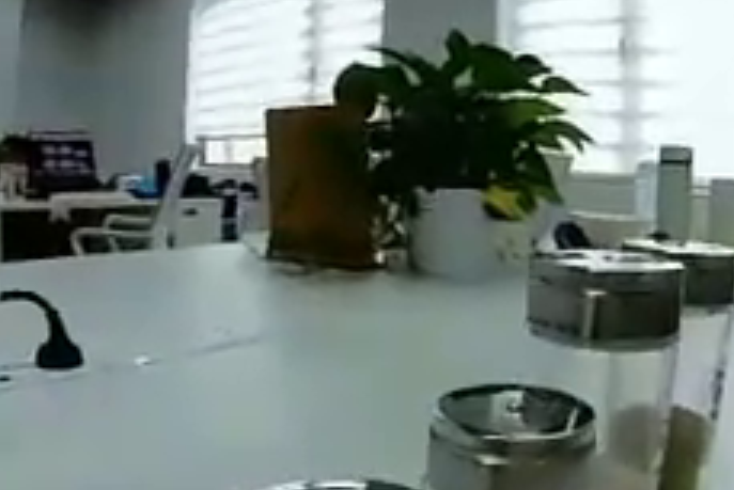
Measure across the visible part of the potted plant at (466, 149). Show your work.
Actual size ≈ 29.5 cm
Edge pixels: (372, 185), (561, 114)
Size in the image = sqrt((561 - 372)^2 + (185 - 114)^2) = 202 px
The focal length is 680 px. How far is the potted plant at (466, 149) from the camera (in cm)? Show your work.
Depth = focal length * actual size / size in the image = 680 * 29.5 / 202 = 99.3 cm
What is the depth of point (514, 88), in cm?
94.3
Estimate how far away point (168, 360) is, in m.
0.507
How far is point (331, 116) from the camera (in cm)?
100.9
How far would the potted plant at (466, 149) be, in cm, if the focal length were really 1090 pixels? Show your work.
Depth = focal length * actual size / size in the image = 1090 * 29.5 / 202 = 159.2 cm
